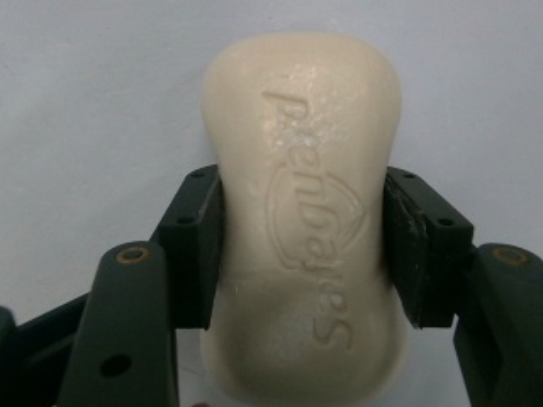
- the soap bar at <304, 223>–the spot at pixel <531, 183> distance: 83 millimeters.
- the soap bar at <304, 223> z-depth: 84 millimeters.
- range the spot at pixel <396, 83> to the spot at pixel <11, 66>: 112 millimeters.
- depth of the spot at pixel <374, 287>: 88 millimeters.
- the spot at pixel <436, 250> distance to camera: 73 millimeters.
